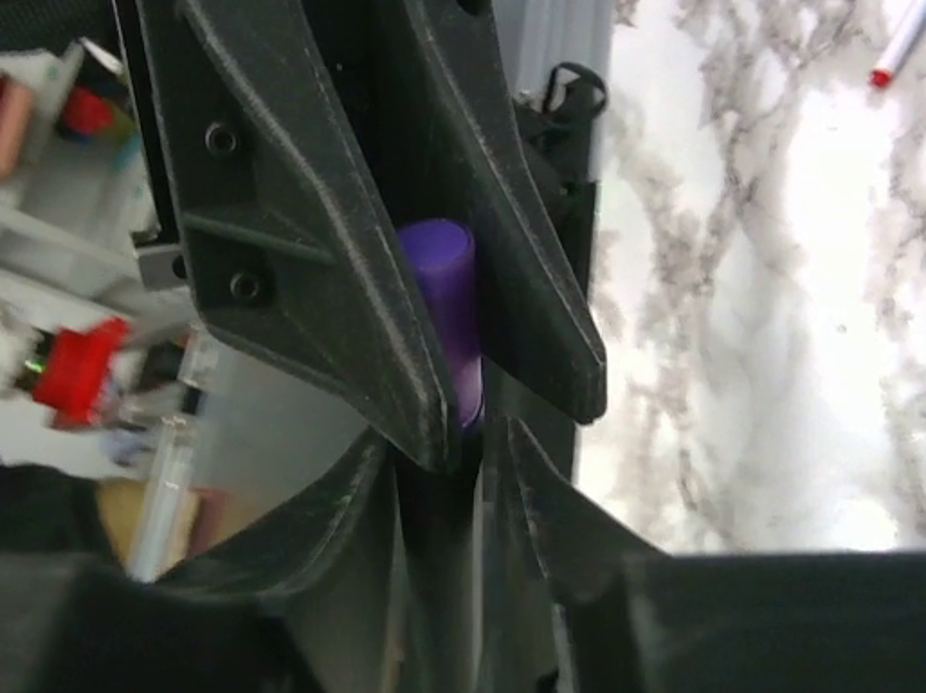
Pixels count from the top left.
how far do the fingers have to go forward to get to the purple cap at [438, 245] 7mm.
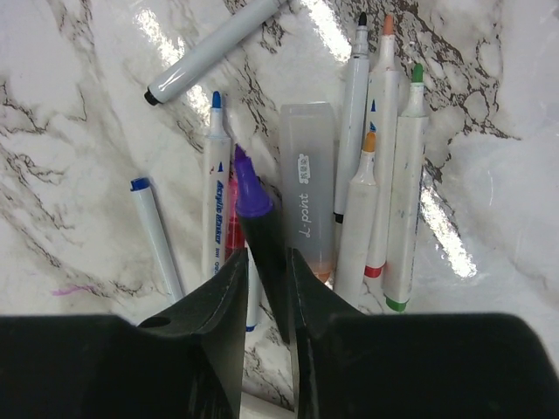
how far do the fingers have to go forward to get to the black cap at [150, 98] 60mm.
